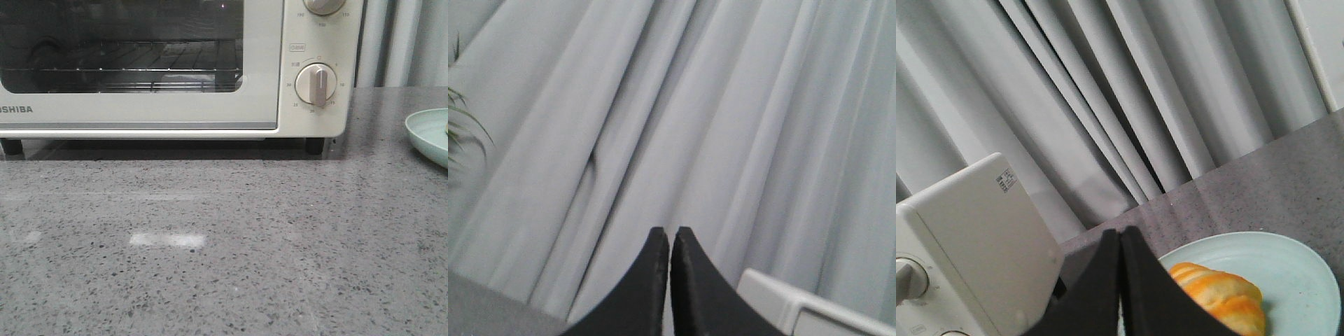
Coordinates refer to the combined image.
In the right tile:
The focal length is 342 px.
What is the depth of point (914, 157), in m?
0.652
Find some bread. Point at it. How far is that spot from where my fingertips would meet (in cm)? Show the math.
Where the fingertips would meet: pixel (1125, 253), depth ≈ 11.7 cm
Bread: pixel (1224, 298), depth ≈ 24.9 cm
Forward = object depth - fingertip depth = 24.9 - 11.7 = 13.2 cm
Right of the fingertips ≈ 7.3 cm
Down from the fingertips ≈ 6.8 cm
Distance = √(forward² + right² + down²) = √(13.2² + 7.3² + 6.8²) = 16.5 cm
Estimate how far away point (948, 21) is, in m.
0.629
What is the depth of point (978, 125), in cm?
61.8
